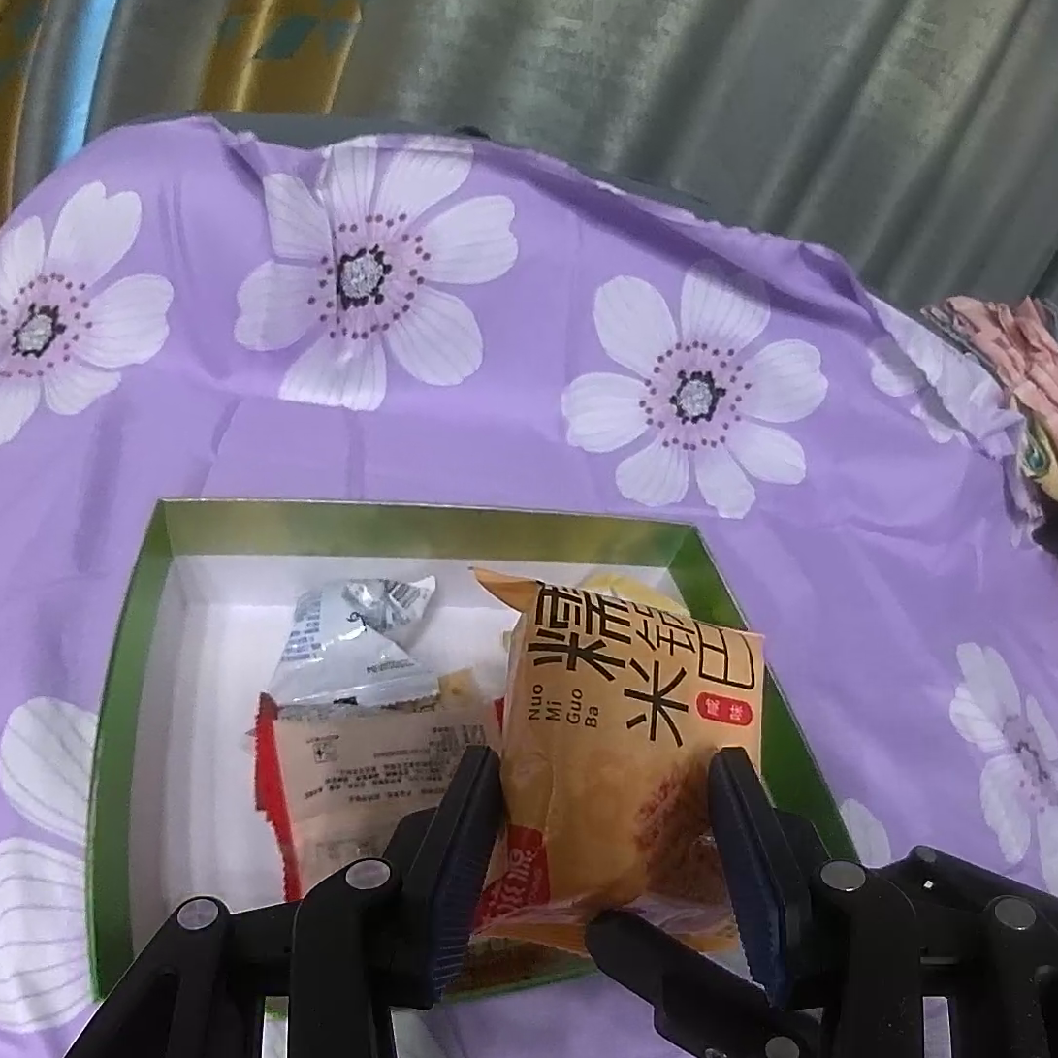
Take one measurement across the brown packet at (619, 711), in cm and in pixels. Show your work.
Actual size ≈ 6.2 cm
Edge pixels: (619, 598), (620, 905)
Size in the image = √((620 - 619)² + (905 - 598)²) = 307 px
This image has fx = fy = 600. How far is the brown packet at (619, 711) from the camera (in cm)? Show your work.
Depth = focal length · actual size / size in the image = 600 · 6.2 / 307 = 12.1 cm
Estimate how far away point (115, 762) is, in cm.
14.3
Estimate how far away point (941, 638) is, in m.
0.47
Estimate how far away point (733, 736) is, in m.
0.13
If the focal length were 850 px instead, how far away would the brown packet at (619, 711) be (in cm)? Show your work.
Depth = focal length · actual size / size in the image = 850 · 6.2 / 307 = 17.2 cm
